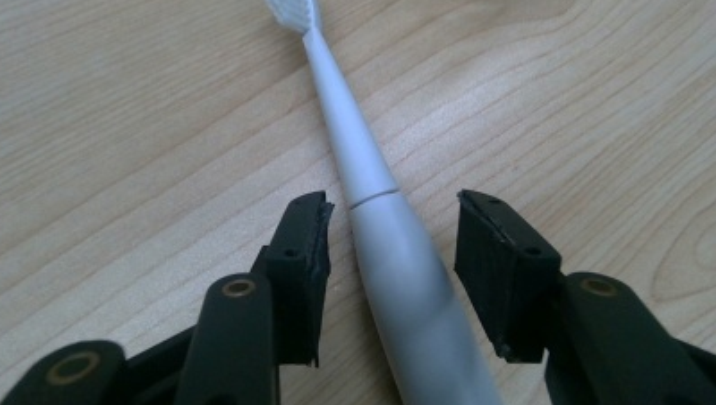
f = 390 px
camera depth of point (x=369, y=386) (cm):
11.6
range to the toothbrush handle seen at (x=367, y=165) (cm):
9.7
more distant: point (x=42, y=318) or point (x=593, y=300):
point (x=42, y=318)
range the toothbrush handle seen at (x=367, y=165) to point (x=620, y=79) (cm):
10.6
